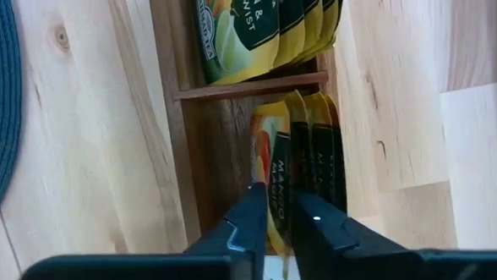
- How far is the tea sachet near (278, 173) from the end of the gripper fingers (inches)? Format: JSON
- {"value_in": 0.5}
